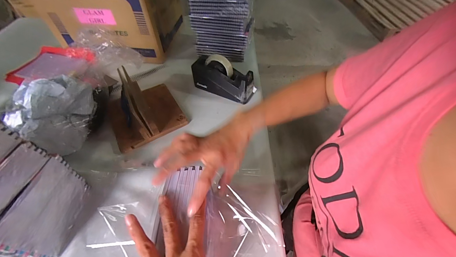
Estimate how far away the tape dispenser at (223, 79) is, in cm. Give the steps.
Opposite edges: (191, 65), (256, 88)
Actual size ≈ 22.6 cm
Apparent size = sqrt((256 - 191)^2 + (88 - 65)^2) = 69 px
Focal length ≈ 200 px
Depth = focal length * actual size / apparent size = 200 * 22.6 / 69 = 65.5 cm
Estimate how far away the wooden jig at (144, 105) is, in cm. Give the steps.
Opposite edges: (121, 66), (155, 139)
Actual size ≈ 24.4 cm
Apparent size = sqrt((155 - 121)^2 + (139 - 66)^2) = 81 px
Depth = focal length * actual size / apparent size = 200 * 24.4 / 81 = 60.2 cm
